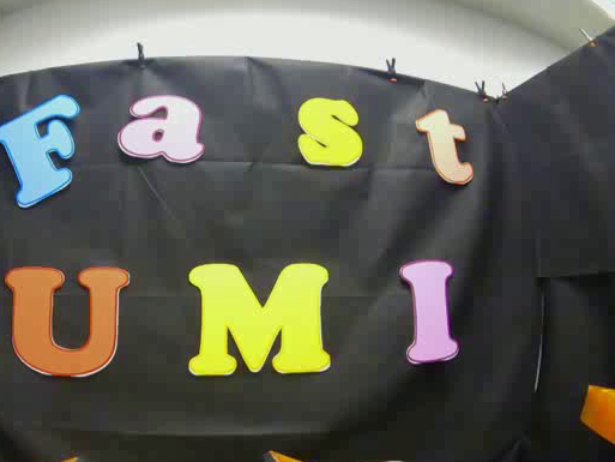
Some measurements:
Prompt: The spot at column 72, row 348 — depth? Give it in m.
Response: 0.718 m

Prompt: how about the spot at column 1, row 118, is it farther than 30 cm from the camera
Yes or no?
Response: yes

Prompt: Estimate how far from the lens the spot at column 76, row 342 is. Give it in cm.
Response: 72.7 cm

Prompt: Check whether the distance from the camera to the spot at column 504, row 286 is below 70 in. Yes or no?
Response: yes

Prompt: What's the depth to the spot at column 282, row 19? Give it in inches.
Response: 50.4 in

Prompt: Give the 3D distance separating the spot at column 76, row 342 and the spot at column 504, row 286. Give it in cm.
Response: 116.8 cm

